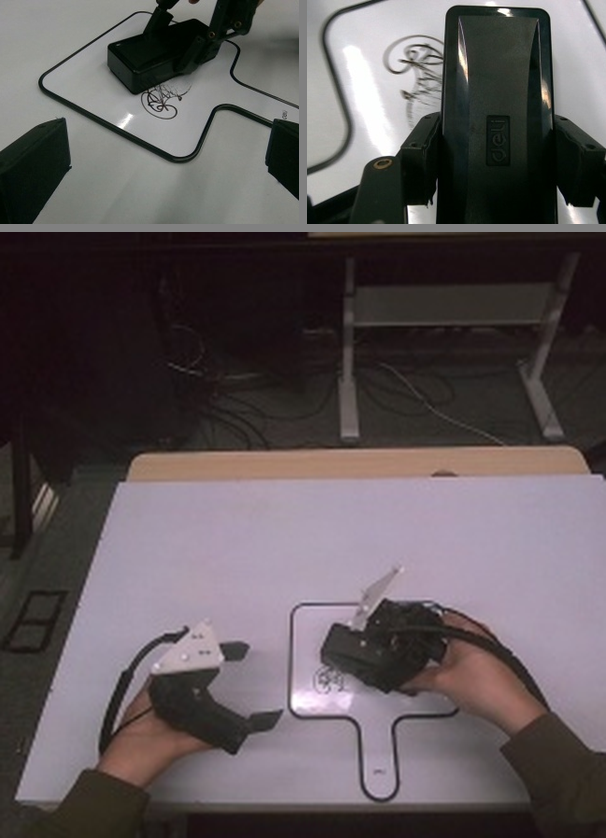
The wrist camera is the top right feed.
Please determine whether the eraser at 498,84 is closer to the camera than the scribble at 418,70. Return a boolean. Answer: true
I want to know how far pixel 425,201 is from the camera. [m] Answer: 0.067 meters
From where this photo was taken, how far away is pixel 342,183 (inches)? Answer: 4.4 inches
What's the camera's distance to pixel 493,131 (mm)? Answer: 74 millimeters
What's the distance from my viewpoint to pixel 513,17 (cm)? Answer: 7.9 centimeters
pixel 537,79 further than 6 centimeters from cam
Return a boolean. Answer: true
